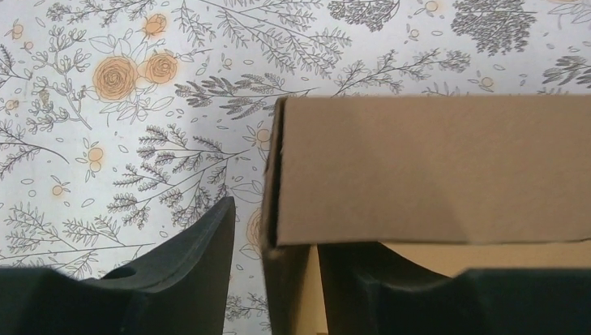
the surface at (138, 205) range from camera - 267 mm
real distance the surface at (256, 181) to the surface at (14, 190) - 203 mm
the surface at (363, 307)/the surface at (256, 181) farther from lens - the surface at (256, 181)
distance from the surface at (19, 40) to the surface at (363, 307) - 370 mm
